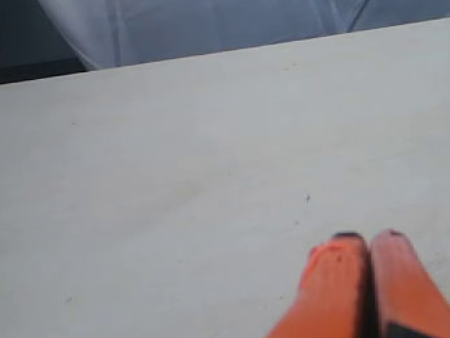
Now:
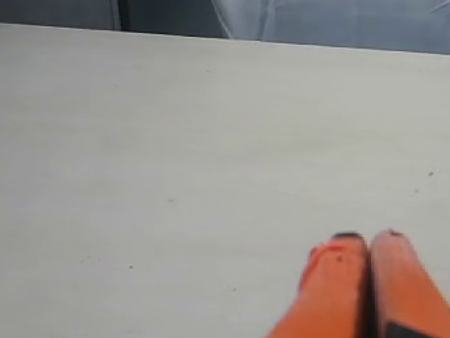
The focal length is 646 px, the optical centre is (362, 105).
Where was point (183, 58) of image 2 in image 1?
[42, 110]
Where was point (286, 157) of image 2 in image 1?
[169, 214]
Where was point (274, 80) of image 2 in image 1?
[142, 117]
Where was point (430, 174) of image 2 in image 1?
[307, 198]
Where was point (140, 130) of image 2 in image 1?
[18, 219]
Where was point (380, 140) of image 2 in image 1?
[257, 167]
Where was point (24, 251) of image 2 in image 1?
out of view
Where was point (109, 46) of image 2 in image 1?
out of view
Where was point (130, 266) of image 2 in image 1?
out of view
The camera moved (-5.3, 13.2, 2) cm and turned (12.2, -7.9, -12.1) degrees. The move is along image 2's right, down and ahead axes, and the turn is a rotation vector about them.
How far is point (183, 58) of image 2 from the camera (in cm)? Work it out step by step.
Match in image 1: (42, 110)
Lens distortion: small
With the camera's turn undone = (42, 110) rotated by (-12.2, 7.9, 12.1) degrees = (134, 189)
Shift in y = 189 - 58 = 131 px
Pixels from centre = 189 - 105 = 84 px
Depth = (focal length * move down - pixels from centre * move ahead) / shift = (646 * 13.2 - 84 * 2) / 131 = (8527.2 - 168) / 131 = 8359.2 / 131 = 63.8 cm
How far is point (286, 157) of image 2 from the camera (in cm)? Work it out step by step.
Match in image 1: (169, 214)
Lens distortion: small
With the camera's turn undone = (169, 214) rotated by (-12.2, 7.9, 12.1) degrees = (221, 320)
Shift in y = 320 - 157 = 163 px
Pixels from centre = 320 - 105 = 215 px
Depth = (focal length * move down - pixels from centre * move ahead) / shift = (646 * 13.2 - 215 * 2) / 163 = (8527.2 - 430) / 163 = 8097.2 / 163 = 49.7 cm
